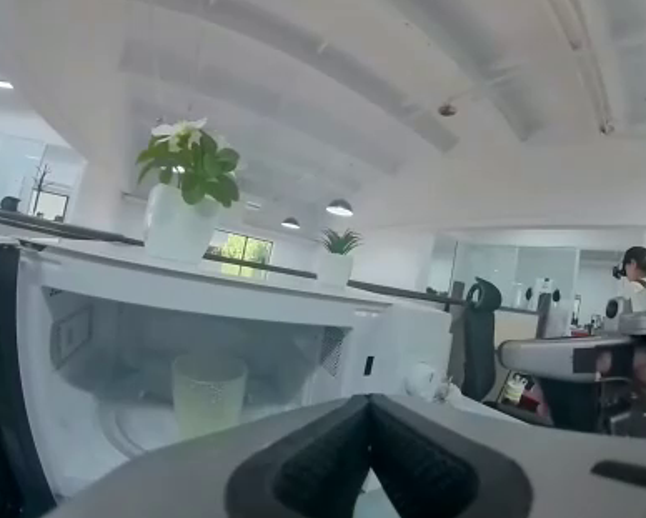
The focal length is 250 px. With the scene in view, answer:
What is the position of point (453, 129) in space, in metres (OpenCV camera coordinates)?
(1.925, -2.013, 3.247)

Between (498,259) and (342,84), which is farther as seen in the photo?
(498,259)

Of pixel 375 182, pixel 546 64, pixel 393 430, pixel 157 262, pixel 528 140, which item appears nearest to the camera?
pixel 393 430

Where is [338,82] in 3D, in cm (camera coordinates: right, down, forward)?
(14.8, -243.2, 306.4)

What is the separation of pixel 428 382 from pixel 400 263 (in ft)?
16.520

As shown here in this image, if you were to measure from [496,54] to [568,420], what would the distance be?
3.287 metres

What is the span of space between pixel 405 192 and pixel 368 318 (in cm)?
484.9

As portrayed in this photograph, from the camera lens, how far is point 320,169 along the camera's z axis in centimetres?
504.3

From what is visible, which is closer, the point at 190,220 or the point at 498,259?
the point at 190,220

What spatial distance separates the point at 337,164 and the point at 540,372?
16.805 ft

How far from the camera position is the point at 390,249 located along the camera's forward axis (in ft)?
16.988

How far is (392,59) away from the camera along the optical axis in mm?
2474

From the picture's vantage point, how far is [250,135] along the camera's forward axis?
4358 mm

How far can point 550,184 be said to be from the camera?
102.32 inches

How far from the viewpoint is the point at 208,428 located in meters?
0.216

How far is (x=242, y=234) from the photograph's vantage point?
608.3 centimetres

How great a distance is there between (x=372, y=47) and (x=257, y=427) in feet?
11.399

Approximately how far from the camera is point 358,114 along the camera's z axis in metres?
3.557

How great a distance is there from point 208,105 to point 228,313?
471.9 cm

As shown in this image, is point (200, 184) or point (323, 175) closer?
point (200, 184)

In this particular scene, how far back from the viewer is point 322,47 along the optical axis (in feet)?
8.425

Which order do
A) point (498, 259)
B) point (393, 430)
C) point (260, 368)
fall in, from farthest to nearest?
point (498, 259) → point (260, 368) → point (393, 430)

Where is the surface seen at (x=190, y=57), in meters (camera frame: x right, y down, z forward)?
(-1.939, -2.781, 2.853)
